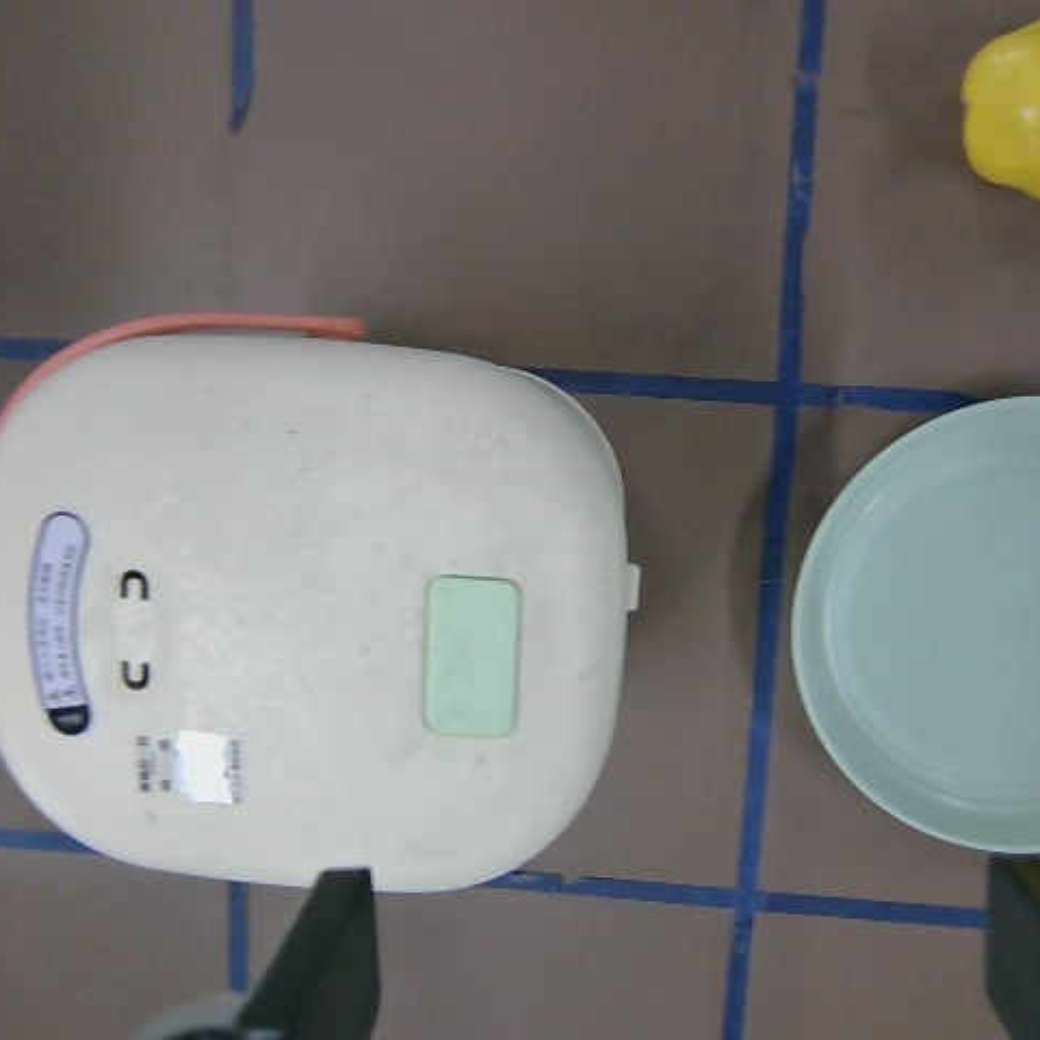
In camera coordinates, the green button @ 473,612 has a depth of 27 cm.
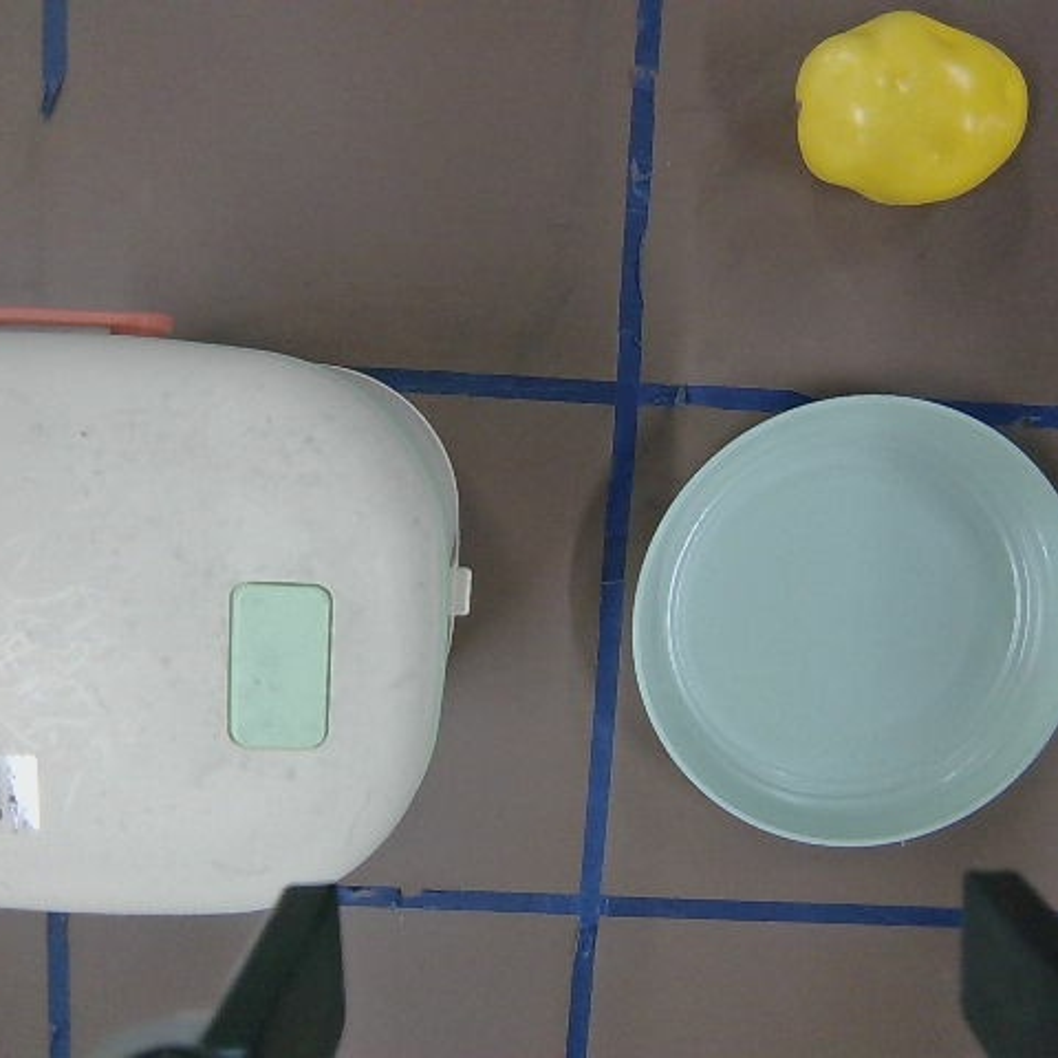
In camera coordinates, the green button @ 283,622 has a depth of 27 cm.
